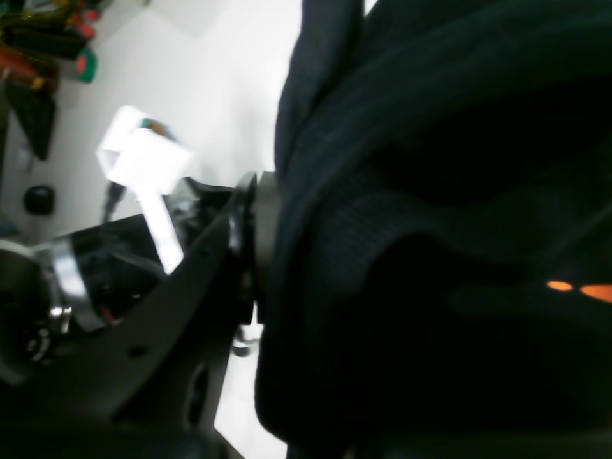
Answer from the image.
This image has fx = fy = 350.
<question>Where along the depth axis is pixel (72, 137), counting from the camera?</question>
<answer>62.3 centimeters</answer>
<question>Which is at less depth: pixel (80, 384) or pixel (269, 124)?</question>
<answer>pixel (80, 384)</answer>
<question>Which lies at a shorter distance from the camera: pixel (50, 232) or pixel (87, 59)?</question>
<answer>pixel (87, 59)</answer>
